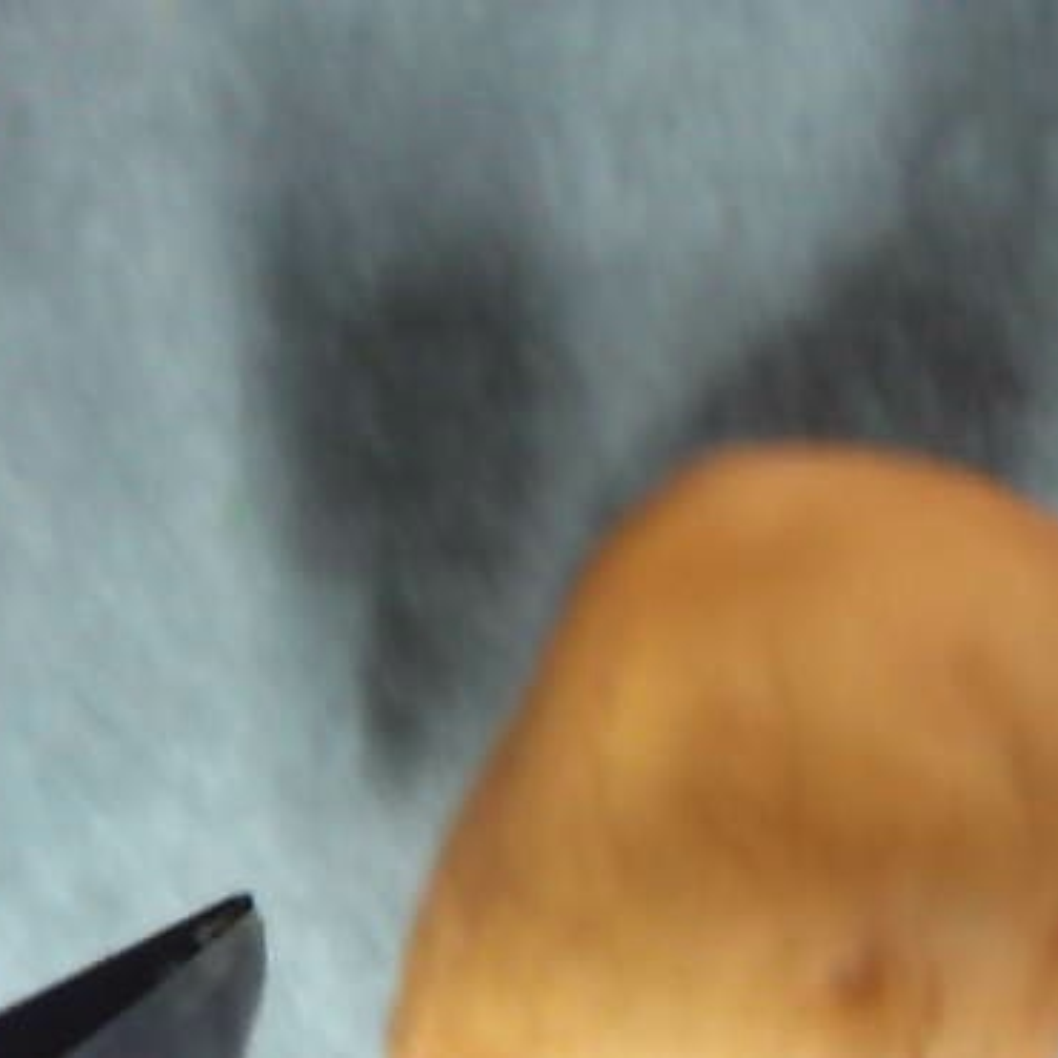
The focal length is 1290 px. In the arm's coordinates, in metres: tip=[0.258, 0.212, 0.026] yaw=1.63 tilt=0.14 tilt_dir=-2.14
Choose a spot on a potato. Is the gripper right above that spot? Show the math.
Potato: at (753, 945)
Going straight down, the gripper lands at: (713, 931)
Offset right in the picture ≈ 0.006 m
Offset up in the picture ≈ 0.017 m
Picture right, in the arm's axes = (cos(yaw), sin(yaw)) = (cos(1.63), sin(1.63)) = (-0.059, 0.998)
Picture up, in the arm's axes = (-sin(yaw), cos(yaw)) = (-0.998, -0.059)
Move = offset right × picture right + offset up × picture up = 0.006 × (-0.059, 0.998) + 0.017 × (-0.998, -0.059) = (-0.017, 0.005) m
New position = tip + move = (0.258, 0.212) + (-0.017, 0.005) = (0.241, 0.217) m
Distance to move = √((-0.017)² + 0.005²) = 0.018 m
Lined up (within 0.02 m)? 0.018 < 0.02, so yes
